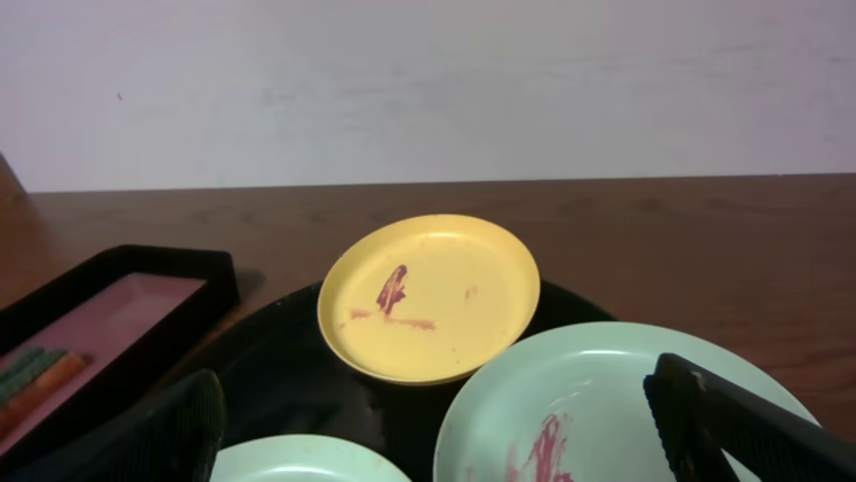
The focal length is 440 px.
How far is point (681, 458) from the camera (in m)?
0.085
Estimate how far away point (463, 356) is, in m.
0.319
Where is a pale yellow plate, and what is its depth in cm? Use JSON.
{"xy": [447, 260], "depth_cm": 40.1}
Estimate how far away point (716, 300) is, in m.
0.350
